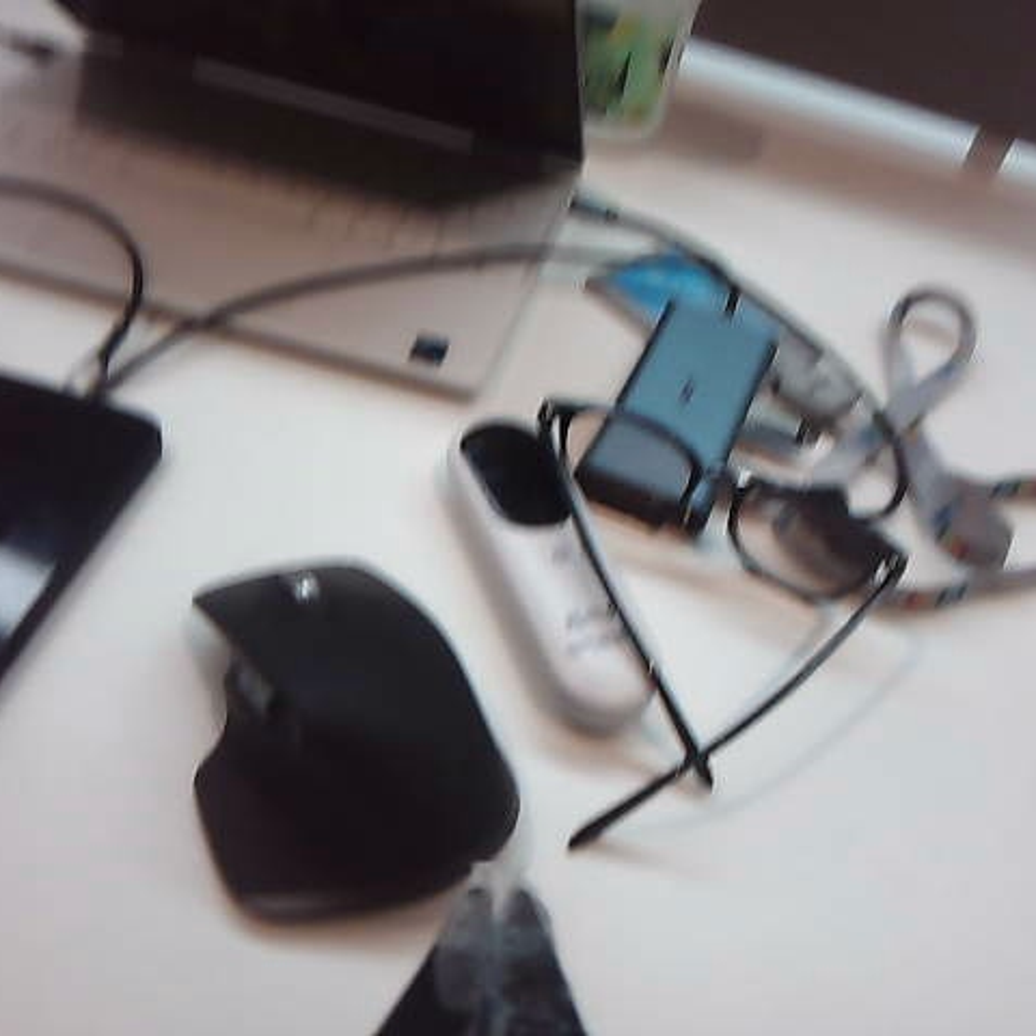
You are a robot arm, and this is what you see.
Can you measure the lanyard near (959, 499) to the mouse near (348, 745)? 27.2 cm
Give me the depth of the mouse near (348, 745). 24.9 cm
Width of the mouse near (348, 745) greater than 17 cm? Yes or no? no
